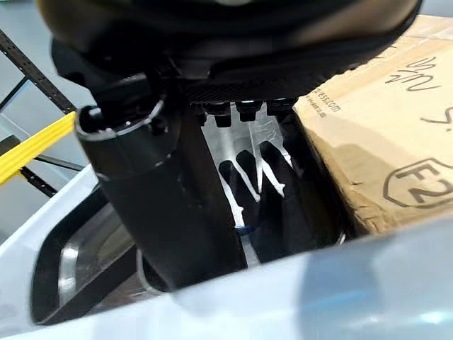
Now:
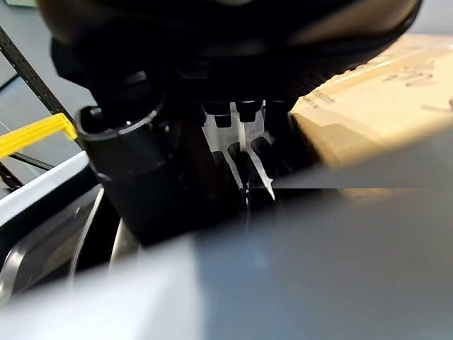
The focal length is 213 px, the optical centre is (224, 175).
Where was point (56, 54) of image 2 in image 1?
on the gripper
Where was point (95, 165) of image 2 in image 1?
on the gripper
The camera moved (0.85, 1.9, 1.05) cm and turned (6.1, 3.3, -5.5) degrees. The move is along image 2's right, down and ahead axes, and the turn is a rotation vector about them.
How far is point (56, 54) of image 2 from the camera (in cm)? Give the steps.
In image 1: it moves with the camera, so can't triangulate
Estimated depth ≈ 5.1 cm
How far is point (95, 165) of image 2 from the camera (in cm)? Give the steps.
In image 1: it moves with the camera, so can't triangulate
Estimated depth ≈ 5.8 cm
